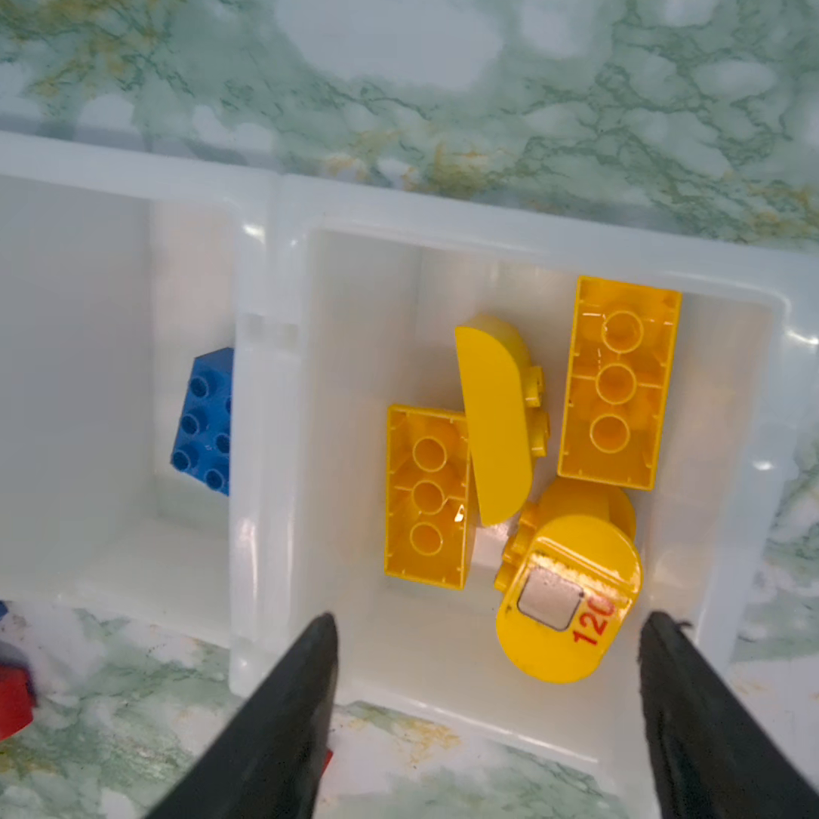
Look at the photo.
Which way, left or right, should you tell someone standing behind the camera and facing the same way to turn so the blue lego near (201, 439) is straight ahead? Left.
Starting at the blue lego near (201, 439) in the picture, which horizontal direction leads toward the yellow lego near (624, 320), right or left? Right.
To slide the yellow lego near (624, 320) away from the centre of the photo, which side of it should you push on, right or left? Left.
